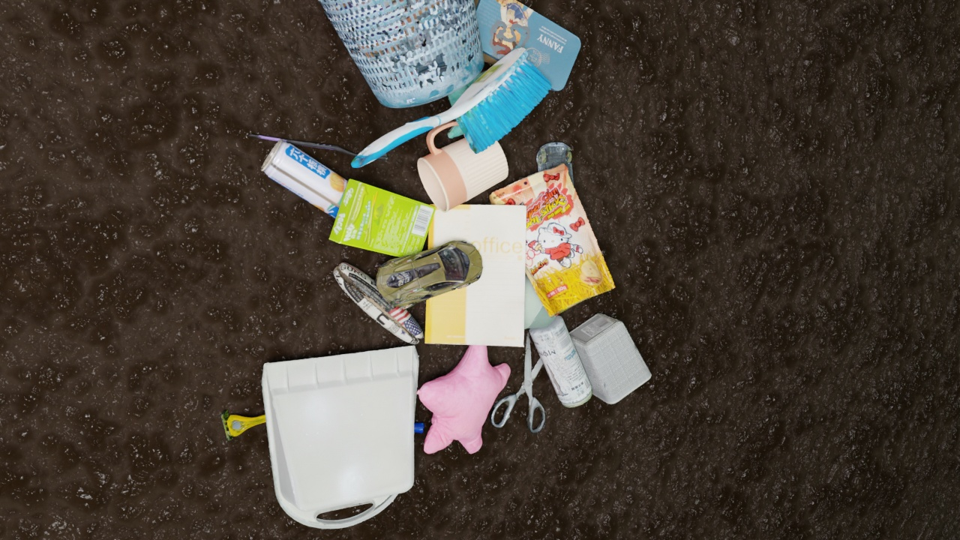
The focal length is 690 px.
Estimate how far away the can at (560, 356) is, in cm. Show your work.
Opposite edges: (546, 325), (581, 405)
Actual size ≈ 14.1 cm
Size in pixels = √((581 − 546)² + (405 − 325)²) = 87 px
Depth = focal length × actual size / size in pixels = 690 × 14.1 / 87 = 111.8 cm
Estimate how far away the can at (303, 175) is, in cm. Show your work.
Opposite edges: (268, 154), (340, 200)
Actual size ≈ 11.5 cm
Size in pixels = √((340 − 268)² + (200 − 154)²) = 85 px
Depth = focal length × actual size / size in pixels = 690 × 11.5 / 85 = 93.4 cm
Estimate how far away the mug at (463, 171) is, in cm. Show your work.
Opposite edges: (424, 188), (500, 144)
Actual size ≈ 12.5 cm
Size in pixels = √((500 − 424)² + (188 − 144)²) = 88 px
Depth = focal length × actual size / size in pixels = 690 × 12.5 / 88 = 98.0 cm
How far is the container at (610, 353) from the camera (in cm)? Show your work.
Opposite edges: (588, 320), (628, 394)
Actual size ≈ 14.1 cm
Size in pixels = √((628 − 588)² + (394 − 320)²) = 84 px
Depth = focal length × actual size / size in pixels = 690 × 14.1 / 84 = 115.8 cm
